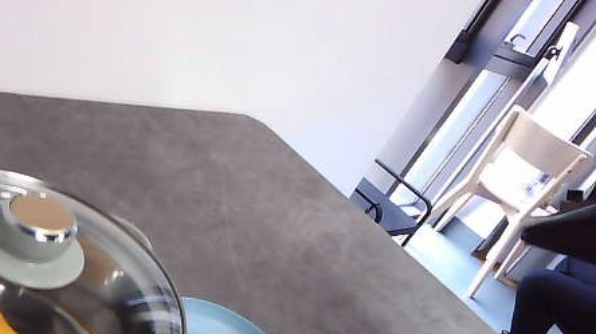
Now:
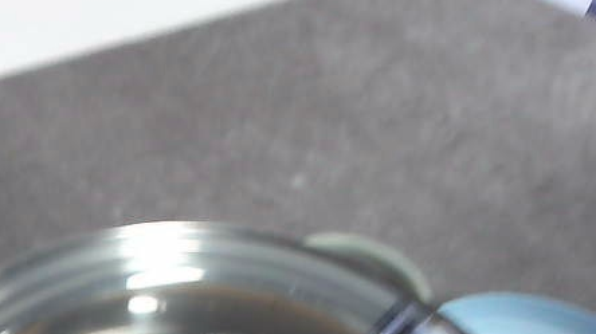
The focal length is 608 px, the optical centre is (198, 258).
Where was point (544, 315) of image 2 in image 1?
[230, 321]
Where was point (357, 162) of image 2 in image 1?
[152, 216]
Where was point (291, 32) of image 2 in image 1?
[134, 128]
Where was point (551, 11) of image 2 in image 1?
[306, 172]
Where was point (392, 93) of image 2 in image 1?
[188, 185]
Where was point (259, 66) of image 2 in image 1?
[105, 140]
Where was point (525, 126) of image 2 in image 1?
[263, 229]
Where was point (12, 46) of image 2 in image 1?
out of view
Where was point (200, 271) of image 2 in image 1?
hidden
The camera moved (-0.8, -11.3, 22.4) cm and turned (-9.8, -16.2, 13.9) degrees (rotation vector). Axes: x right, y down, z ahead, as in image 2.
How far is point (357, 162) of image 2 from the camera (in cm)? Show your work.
Match in image 1: (152, 216)
Lens distortion: small
With the camera's turn undone = (152, 216) rotated by (9.8, 16.2, -13.9) degrees = (303, 99)
Parallax in y = 99 - 162 = -63 px
Pixels from centre = 99 - 258 = -159 px
Depth = (focal length * move down - pixels from centre * move ahead) / parallax = (608 * (-11.3) - (-159) * 22.4) / (-63) = (-6870.4 - (-3561.6)) / (-63) = -3308.8 / (-63) = 52.5 cm
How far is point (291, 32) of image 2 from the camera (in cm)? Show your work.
Match in image 1: (134, 128)
Lens distortion: small
With the camera's turn undone = (134, 128) rotated by (9.8, 16.2, -13.9) degrees = (263, 13)
Parallax in x = 263 - 291 = -28 px
Pixels from centre = 263 - 198 = 65 px
Depth = (focal length * move right - pixels from centre * move ahead) / parallax = (608 * (-0.8) - 65 * 22.4) / (-28) = (-486.4 - 1456) / (-28) = -1942.4 / (-28) = 69.4 cm
